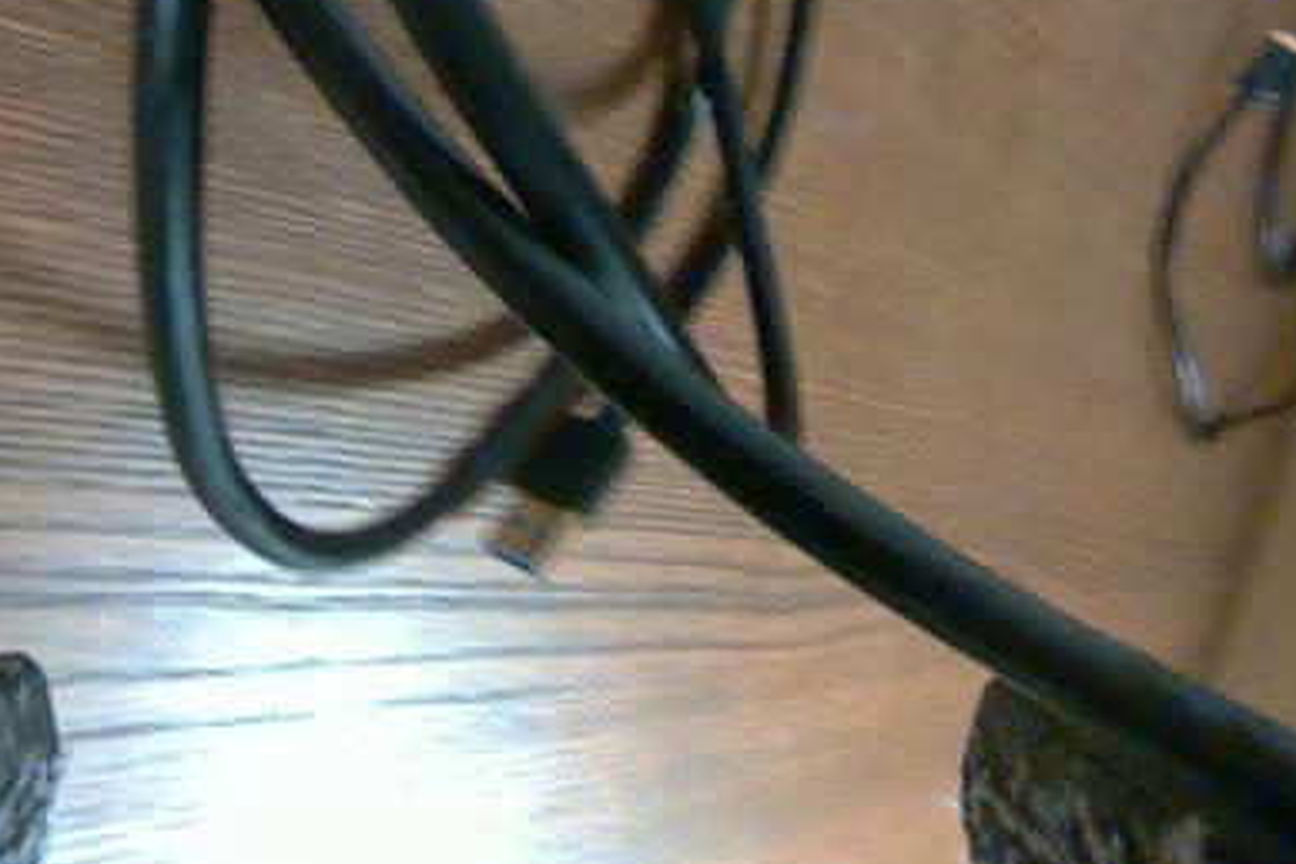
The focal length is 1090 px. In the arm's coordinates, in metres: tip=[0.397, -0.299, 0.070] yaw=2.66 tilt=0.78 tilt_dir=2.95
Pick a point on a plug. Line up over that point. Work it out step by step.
Plug: pixel (570, 470)
Spot straight below the gripper: (132, 472)
Error right in the picture ≈ 0.081 m
Error up in the picture ≈ -0.019 m
Picture right, in the arm's axes = (cos(yaw), sin(yaw)) = (cos(2.66), sin(2.66)) = (-0.886, 0.463)
Picture up, in the arm's axes = (-sin(yaw), cos(yaw)) = (-0.463, -0.886)
Move = error right × picture right + error up × picture up = 0.081 × (-0.886, 0.463) + (-0.019) × (-0.463, -0.886) = (-0.063, 0.054) m
Target = tip + move = (0.397, -0.299) + (-0.063, 0.054) = (0.334, -0.245) m
Length of the move = √((-0.063)² + 0.054²) = 0.083 m
Lined up before the move (within 0.02 m)? 0.083 ≥ 0.02, so no
